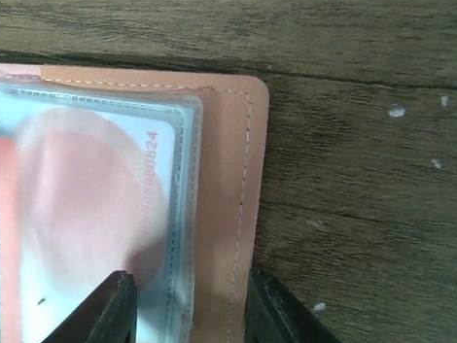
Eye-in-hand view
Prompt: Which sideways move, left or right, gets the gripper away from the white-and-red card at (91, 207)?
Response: Right.

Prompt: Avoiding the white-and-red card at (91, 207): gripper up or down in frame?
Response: Down.

